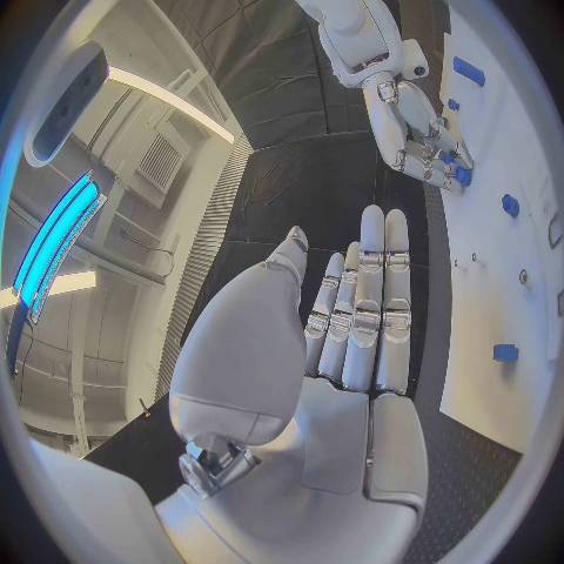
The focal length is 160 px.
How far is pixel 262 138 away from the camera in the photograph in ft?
3.905

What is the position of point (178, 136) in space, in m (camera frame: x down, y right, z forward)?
(-1.507, -1.372, 1.451)

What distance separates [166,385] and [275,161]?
5.700 feet

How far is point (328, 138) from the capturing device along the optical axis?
3.217ft

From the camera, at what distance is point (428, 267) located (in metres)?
0.551

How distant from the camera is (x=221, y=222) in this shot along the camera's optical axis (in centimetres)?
122.8

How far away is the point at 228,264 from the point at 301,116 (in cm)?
104.7

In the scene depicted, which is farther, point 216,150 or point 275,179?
point 216,150

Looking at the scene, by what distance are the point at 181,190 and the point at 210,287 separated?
1544mm

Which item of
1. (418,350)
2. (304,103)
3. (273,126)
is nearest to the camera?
(418,350)

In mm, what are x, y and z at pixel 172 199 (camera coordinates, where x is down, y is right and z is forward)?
(-915, -1530, 1740)

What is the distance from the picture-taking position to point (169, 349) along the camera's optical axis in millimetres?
1103

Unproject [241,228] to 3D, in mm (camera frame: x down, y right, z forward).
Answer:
(-307, -303, 1068)

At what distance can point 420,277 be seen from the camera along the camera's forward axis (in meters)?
0.561

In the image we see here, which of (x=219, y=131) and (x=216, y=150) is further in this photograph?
(x=216, y=150)

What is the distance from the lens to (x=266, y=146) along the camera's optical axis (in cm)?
124.2

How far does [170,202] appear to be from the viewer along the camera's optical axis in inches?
68.43

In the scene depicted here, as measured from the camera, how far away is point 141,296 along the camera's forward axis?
1537 millimetres

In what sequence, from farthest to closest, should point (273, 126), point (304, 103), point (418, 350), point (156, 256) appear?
point (156, 256), point (273, 126), point (304, 103), point (418, 350)

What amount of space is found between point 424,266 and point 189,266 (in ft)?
5.408

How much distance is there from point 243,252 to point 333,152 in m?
0.818

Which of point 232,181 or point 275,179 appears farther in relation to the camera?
point 232,181

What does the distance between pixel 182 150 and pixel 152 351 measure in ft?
6.537
